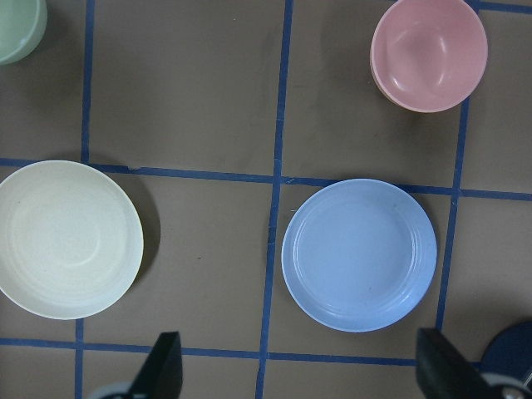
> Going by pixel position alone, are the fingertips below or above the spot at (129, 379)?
Above
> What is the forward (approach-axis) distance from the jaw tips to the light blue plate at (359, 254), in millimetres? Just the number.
352
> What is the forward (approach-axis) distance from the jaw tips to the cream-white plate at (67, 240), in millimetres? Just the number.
332
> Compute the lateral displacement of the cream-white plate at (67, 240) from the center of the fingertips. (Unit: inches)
10.6 left
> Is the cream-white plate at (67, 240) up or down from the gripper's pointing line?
down
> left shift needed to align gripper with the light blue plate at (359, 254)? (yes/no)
No
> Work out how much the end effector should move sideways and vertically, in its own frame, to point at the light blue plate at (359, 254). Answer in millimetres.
109 right, 55 down
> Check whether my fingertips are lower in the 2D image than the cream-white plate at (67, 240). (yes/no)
Yes
